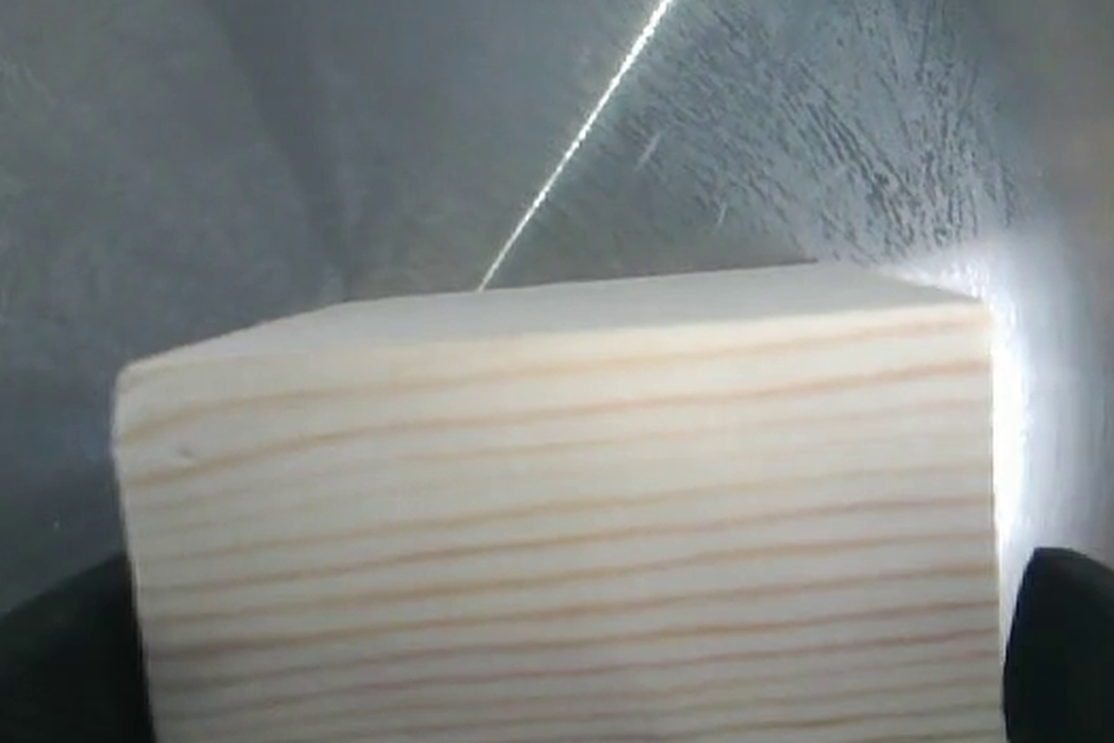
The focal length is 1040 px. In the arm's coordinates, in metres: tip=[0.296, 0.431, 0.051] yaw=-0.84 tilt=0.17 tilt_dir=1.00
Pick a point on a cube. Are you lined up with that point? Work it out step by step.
Cube: pixel (573, 640)
Spot straight below the gripper: (604, 675)
Offset right in the image ≈ -0.002 m
Offset up in the image ≈ 0.017 m
Image right, in the arm's axes = (cos(yaw), sin(yaw)) = (cos(-0.84), sin(-0.84)) = (0.667, -0.745)
Image up, in the arm's axes = (-sin(yaw), cos(yaw)) = (0.745, 0.667)
Move = offset right * image right + offset up * image up = -0.002 * (0.667, -0.745) + 0.017 * (0.745, 0.667) = (0.011, 0.013) m
Goal = tip + move = (0.296, 0.431) + (0.011, 0.013) = (0.307, 0.444) m
Length of the move = sqrt(0.011^2 + 0.013^2) = 0.017 m
Lined up (within 0.02 m)? 0.017 < 0.02, so yes
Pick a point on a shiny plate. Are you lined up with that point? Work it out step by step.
Shiny plate: pixel (234, 128)
Spot straight below the gripper: (604, 675)
Offset right in the image ≈ -0.061 m
Offset up in the image ≈ 0.062 m
Image right, in the arm's axes = (cos(yaw), sin(yaw)) = (cos(-0.84), sin(-0.84)) = (0.667, -0.745)
Image up, in the arm's axes = (-sin(yaw), cos(yaw)) = (0.745, 0.667)
Move = offset right * image right + offset up * image up = -0.061 * (0.667, -0.745) + 0.062 * (0.745, 0.667) = (0.006, 0.087) m
Goal = tip + move = (0.296, 0.431) + (0.006, 0.087) = (0.302, 0.518) m
Length of the move = sqrt(0.006^2 + 0.087^2) = 0.087 m
Lined up (within 0.02 m)? 0.087 >= 0.02, so no
